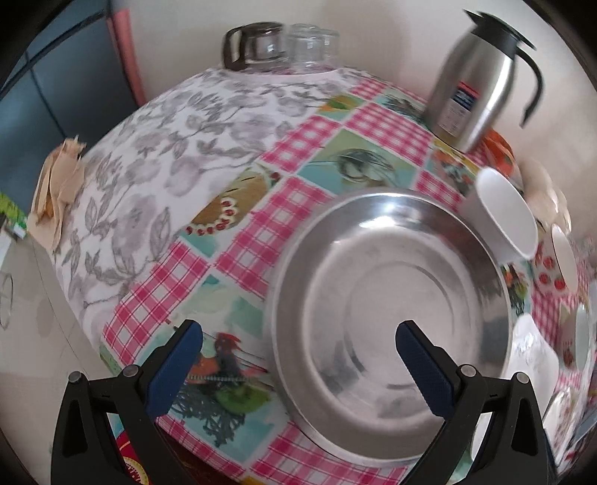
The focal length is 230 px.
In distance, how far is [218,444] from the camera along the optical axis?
120 millimetres

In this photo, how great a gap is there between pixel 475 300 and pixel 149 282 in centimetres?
31.8

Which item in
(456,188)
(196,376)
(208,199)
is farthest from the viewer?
(456,188)

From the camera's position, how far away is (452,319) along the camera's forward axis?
17.5cm

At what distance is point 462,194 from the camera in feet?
0.80

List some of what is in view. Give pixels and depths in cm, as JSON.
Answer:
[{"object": "steel dish", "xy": [392, 298], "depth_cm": 18.2}]

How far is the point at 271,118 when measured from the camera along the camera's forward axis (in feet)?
0.90

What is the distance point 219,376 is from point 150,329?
70 mm

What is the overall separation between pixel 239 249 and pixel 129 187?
0.18 metres

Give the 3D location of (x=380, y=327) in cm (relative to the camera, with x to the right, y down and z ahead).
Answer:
(6.8, 5.7, 17.2)

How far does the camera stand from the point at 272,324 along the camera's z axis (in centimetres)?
13.5

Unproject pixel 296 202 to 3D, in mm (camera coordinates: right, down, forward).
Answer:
(-2, -52, 217)

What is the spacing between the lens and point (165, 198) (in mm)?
213

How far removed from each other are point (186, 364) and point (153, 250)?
14.8 centimetres

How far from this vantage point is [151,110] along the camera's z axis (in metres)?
0.30

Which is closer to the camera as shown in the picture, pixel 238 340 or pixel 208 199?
pixel 238 340

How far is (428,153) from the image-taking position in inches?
10.61

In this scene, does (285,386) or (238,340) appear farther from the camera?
(238,340)
